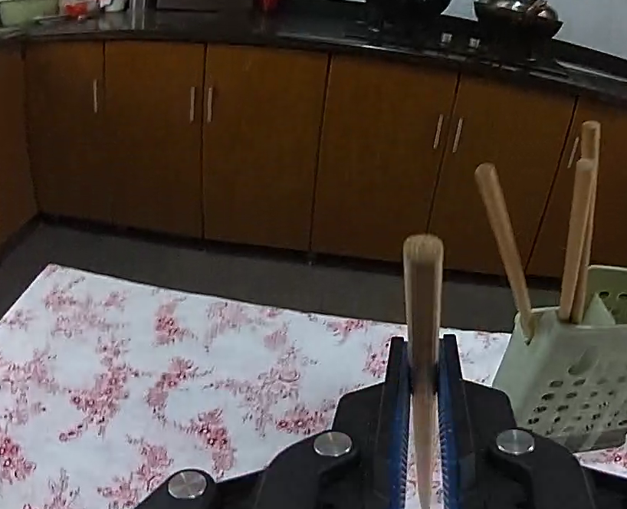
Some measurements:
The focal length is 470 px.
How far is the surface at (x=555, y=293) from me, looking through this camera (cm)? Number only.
156.2
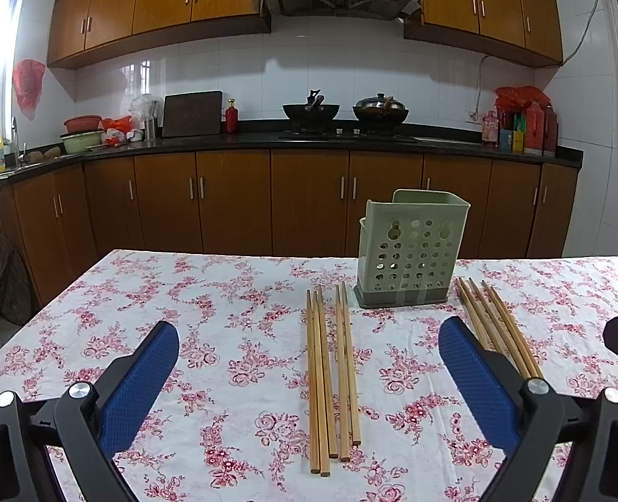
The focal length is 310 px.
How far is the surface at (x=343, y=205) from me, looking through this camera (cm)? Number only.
154.4
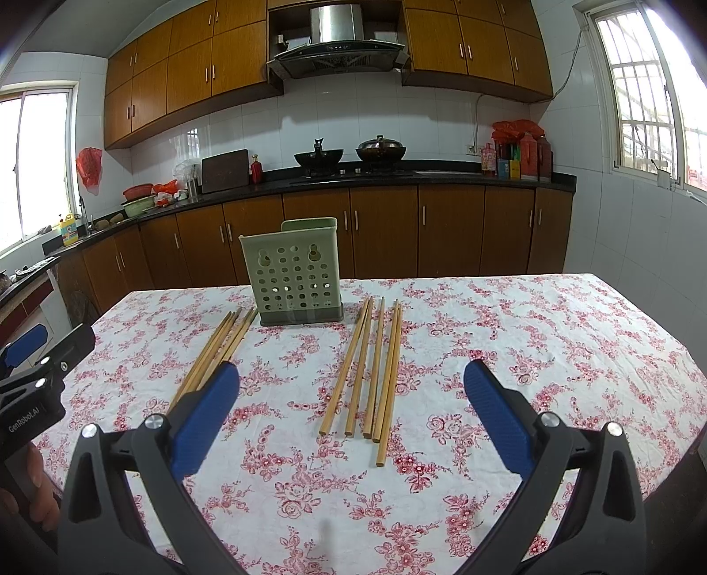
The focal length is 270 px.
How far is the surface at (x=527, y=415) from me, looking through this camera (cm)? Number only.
6.8
